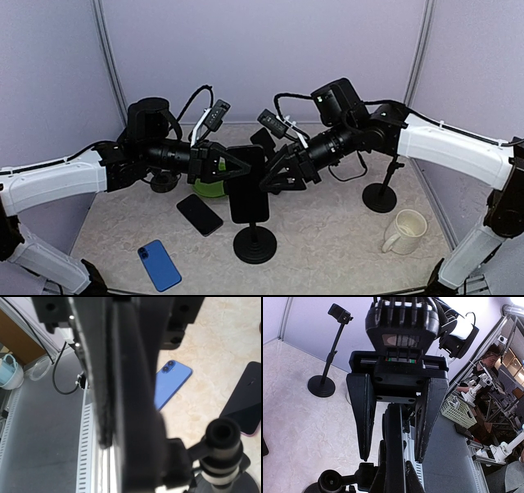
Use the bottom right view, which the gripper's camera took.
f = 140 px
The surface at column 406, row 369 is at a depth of 12.5 cm.
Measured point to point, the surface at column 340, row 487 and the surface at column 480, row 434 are 338.7 cm apart.
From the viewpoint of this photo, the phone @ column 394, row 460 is 6.7 cm away.
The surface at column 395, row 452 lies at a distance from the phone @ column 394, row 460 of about 0.4 cm.
